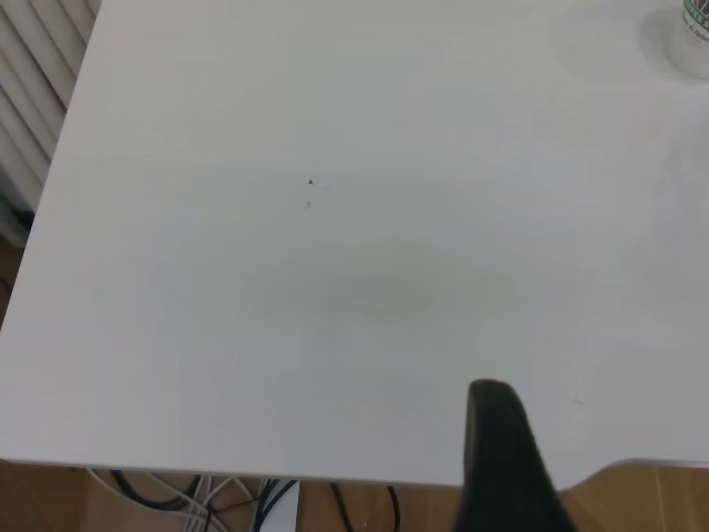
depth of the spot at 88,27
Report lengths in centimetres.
79.1 cm
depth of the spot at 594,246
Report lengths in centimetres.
52.2 cm
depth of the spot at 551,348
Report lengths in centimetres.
48.9 cm
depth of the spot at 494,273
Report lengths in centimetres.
51.5 cm
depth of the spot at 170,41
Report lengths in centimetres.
61.9 cm
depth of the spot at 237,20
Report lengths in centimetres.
62.8 cm
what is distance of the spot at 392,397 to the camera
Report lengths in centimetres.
47.8 cm
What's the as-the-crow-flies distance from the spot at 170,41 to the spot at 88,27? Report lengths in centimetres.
23.5 cm
